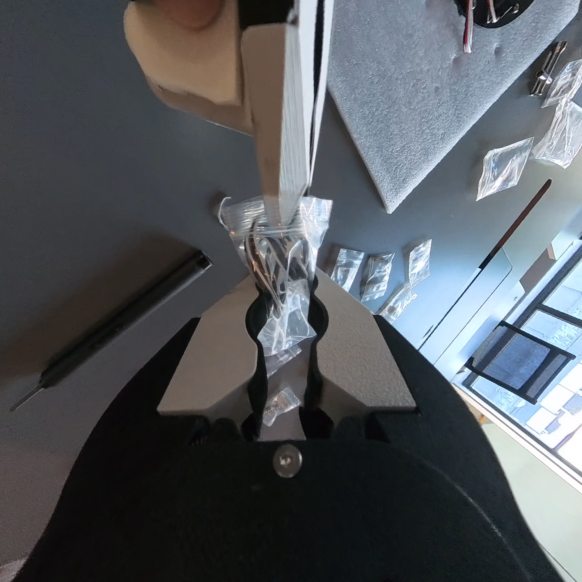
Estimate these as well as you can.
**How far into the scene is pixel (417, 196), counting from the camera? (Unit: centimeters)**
Depth: 28 cm.

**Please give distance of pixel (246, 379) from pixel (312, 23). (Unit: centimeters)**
About 11 cm, straight-line.

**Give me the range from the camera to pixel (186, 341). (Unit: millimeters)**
Pixel (186, 341) sits about 85 mm away.

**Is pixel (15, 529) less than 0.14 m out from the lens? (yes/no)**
No.

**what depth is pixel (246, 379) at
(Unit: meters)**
0.07 m, roughly.

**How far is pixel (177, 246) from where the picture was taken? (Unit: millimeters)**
Close to 196 mm.

